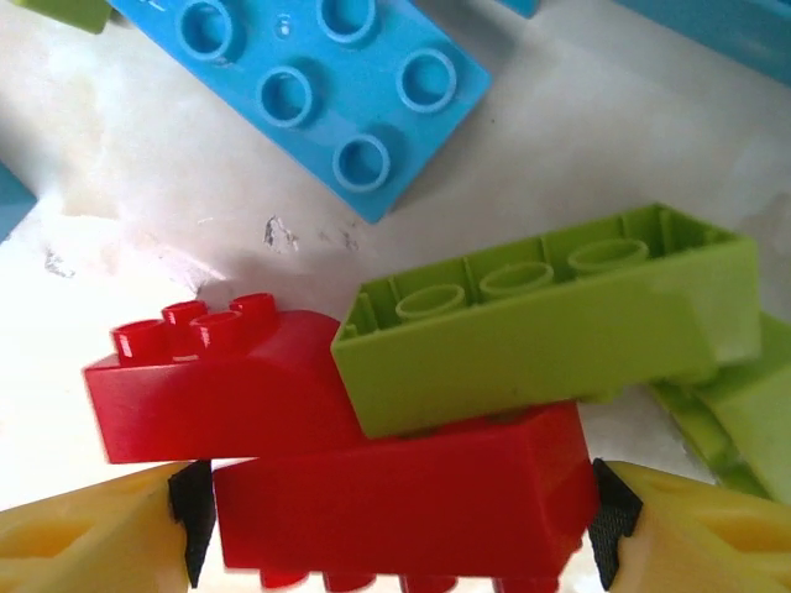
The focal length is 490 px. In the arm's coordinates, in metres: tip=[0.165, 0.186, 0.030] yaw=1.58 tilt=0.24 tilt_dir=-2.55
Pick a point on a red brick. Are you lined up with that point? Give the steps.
Red brick: pixel (408, 488)
Going straight down, the gripper lands at: (398, 485)
Error right in the image ≈ 0.004 m
Error up in the image ≈ 0.008 m
Image right, in the arm's axes = (cos(yaw), sin(yaw)) = (cos(1.58), sin(1.58)) = (-0.009, 1.000)
Image up, in the arm's axes = (-sin(yaw), cos(yaw)) = (-1.000, -0.009)
Move = error right × image right + error up × image up = 0.004 × (-0.009, 1.000) + 0.008 × (-1.000, -0.009) = (-0.008, 0.004) m
Goal = tip + move = (0.165, 0.186) + (-0.008, 0.004) = (0.157, 0.190) m
Distance to move = √((-0.008)² + 0.004²) = 0.009 m
Lined up (within 0.02 m)? 0.009 < 0.02, so yes
